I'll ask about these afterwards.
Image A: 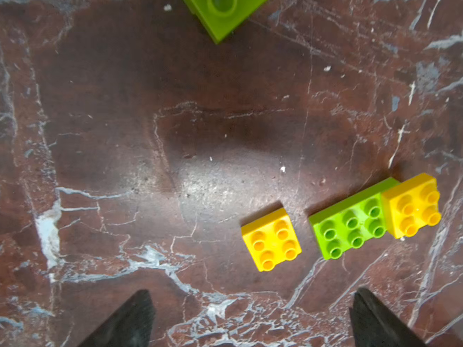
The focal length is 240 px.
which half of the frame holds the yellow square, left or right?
right
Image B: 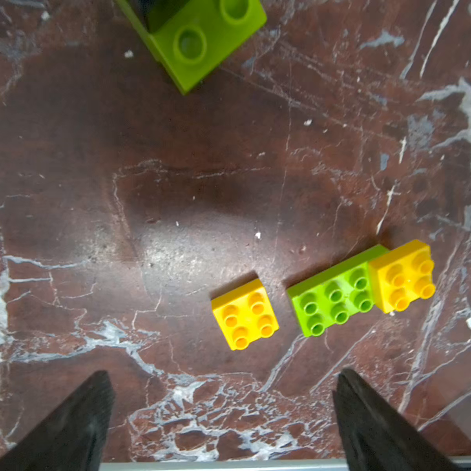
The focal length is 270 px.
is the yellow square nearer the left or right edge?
right
